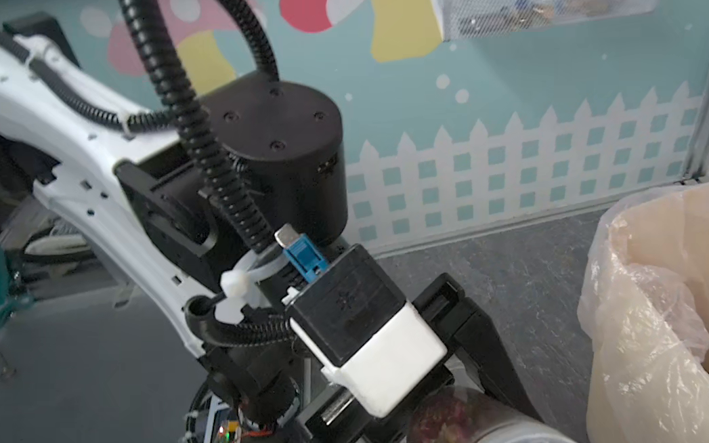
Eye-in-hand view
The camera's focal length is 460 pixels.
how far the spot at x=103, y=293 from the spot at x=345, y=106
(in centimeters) about 47.9 centimeters
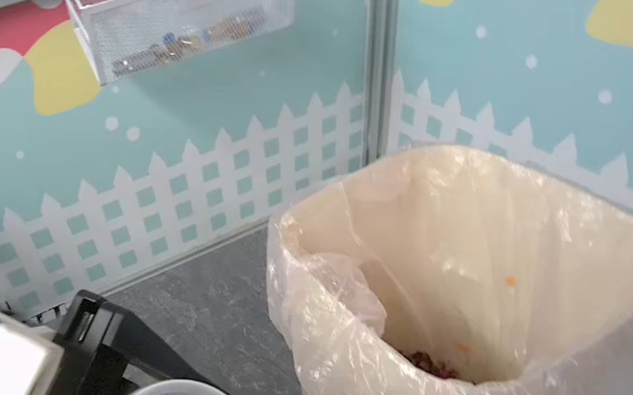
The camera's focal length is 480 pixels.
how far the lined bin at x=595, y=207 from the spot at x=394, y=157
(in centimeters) about 14.5 centimeters
